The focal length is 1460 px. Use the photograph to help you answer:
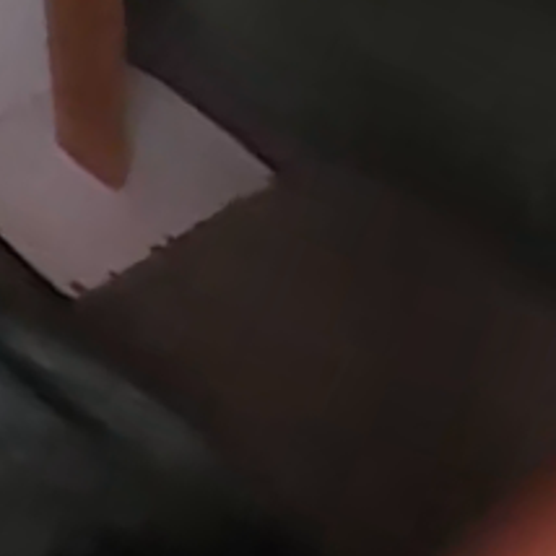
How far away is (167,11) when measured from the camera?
1216mm

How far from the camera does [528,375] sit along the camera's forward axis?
3.494ft

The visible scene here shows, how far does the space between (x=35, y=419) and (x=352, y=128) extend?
16.84 inches

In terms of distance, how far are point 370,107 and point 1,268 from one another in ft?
1.07

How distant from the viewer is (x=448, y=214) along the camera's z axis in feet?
3.73

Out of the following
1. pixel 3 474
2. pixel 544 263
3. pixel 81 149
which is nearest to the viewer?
pixel 3 474

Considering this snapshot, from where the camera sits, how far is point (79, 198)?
1.24m

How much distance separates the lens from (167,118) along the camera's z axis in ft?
4.04

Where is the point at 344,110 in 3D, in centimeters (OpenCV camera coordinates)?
(5.5, -13.9, 120.8)

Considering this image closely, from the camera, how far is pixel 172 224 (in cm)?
126.1

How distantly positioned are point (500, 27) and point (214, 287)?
0.29 m

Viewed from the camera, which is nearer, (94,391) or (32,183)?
(94,391)

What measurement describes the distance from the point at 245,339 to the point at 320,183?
192 millimetres

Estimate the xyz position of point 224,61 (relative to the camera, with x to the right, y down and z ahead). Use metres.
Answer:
(-0.045, -0.184, 1.226)

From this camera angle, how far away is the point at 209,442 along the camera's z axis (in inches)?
38.85

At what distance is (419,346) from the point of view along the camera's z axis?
108.3cm

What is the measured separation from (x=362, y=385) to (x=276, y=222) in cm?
14.2

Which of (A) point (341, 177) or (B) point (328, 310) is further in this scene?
(A) point (341, 177)

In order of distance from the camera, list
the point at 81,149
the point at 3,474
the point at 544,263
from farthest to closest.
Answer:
the point at 81,149
the point at 544,263
the point at 3,474

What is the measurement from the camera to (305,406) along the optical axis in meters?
1.12

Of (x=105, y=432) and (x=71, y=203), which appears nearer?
(x=105, y=432)

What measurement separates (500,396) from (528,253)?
105 millimetres

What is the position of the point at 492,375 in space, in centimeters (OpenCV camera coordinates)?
(15.3, 6.9, 107.3)
